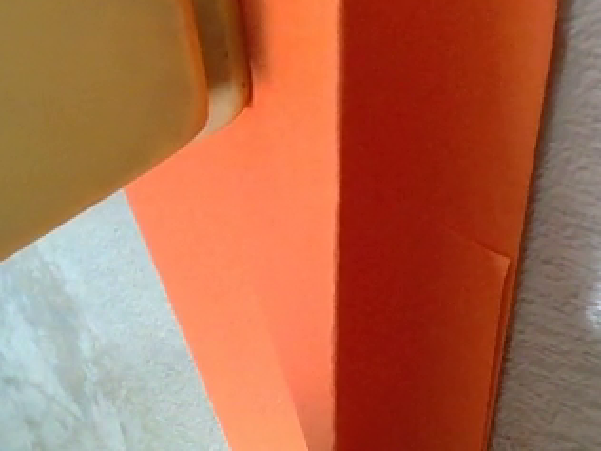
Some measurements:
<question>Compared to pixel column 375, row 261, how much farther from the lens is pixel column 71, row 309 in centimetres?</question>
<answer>10.9 centimeters</answer>
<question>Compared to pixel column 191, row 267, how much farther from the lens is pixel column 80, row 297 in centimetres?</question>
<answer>5.7 centimeters</answer>
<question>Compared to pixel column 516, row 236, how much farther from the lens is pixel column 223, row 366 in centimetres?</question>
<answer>5.3 centimeters</answer>
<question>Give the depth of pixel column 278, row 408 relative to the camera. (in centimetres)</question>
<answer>10.1 centimeters</answer>
